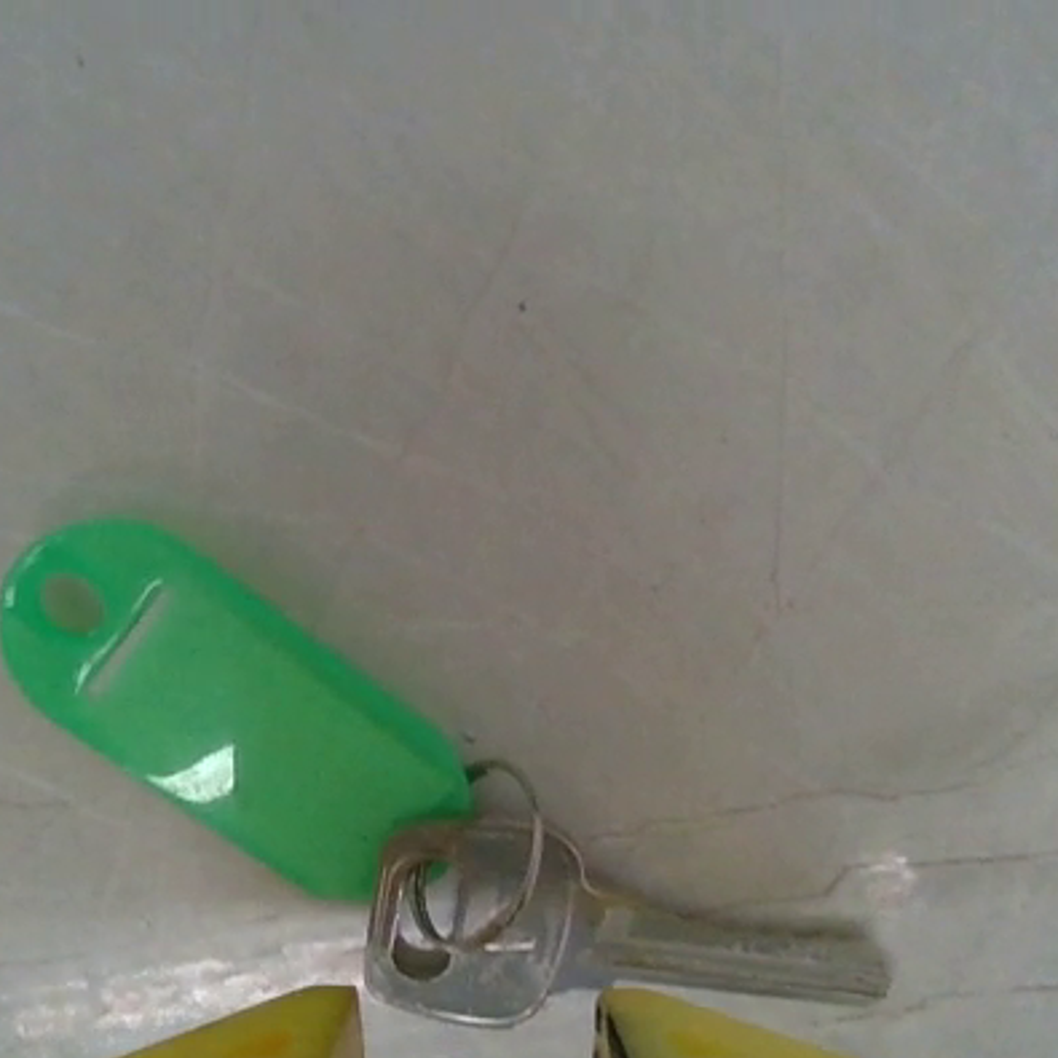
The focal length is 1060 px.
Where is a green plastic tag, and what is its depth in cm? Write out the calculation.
Pixel: (137, 644)
Opposite edges: (19, 562), (397, 826)
Span in pixels = sqrt((397 - 19)**2 + (826 - 562)**2) = 461 px
Real span ~ 4.2 cm
Depth = focal length * real span / span in pixels = 1060 * 4.2 / 461 = 9.7 cm
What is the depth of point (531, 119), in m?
0.087
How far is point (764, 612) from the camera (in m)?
0.098
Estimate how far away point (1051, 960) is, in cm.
10.7
